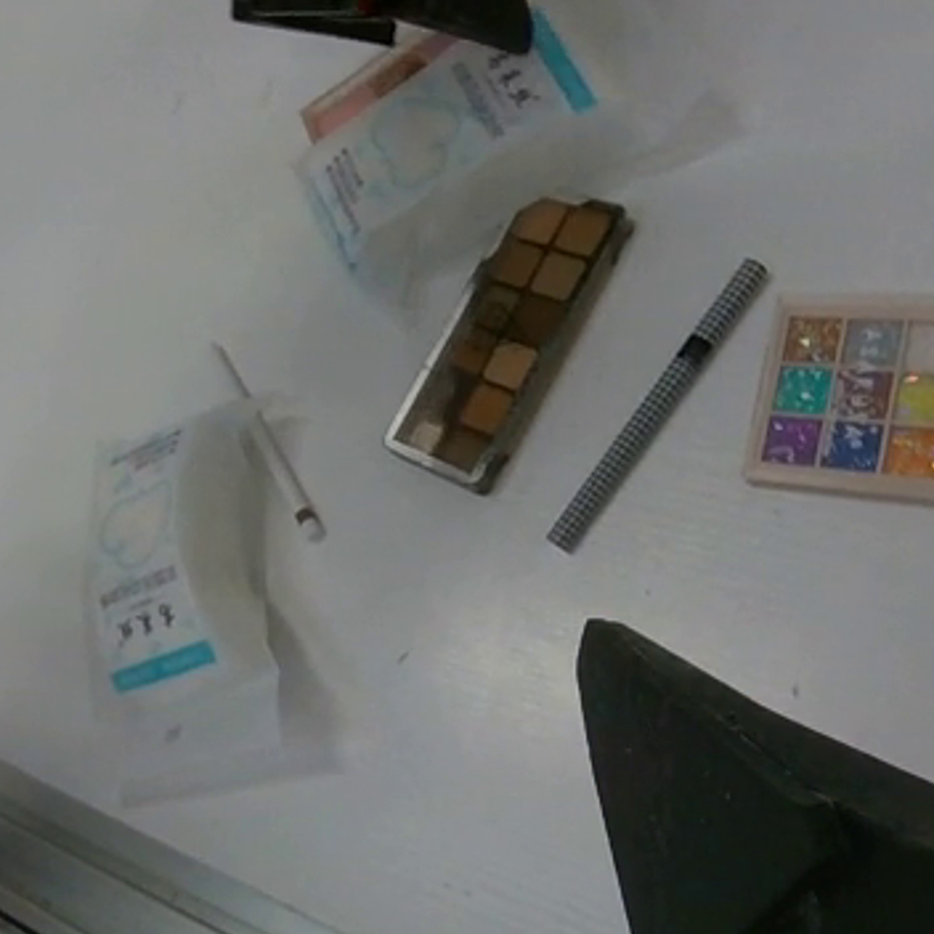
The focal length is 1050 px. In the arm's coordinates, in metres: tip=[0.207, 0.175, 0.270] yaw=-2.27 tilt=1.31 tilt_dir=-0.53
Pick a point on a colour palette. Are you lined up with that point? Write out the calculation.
Colour palette: pixel (874, 399)
Where the gripper would land if lowered vertically: (707, 814)
Offset right in the picture ≈ 0.075 m
Offset up in the picture ≈ 0.133 m
Picture right, in the arm's axes = (cos(yaw), sin(yaw)) = (cos(-2.27), sin(-2.27)) = (-0.644, -0.765)
Picture up, in the arm's axes = (-sin(yaw), cos(yaw)) = (0.765, -0.644)
Move = offset right × picture right + offset up × picture up = 0.075 × (-0.644, -0.765) + 0.133 × (0.765, -0.644) = (0.053, -0.143) m
Goal = tip + move = (0.207, 0.175) + (0.053, -0.143) = (0.260, 0.032) m
Length of the move = √(0.053² + (-0.143)²) = 0.153 m
Lined up (within 0.02 m)? 0.153 ≥ 0.02, so no
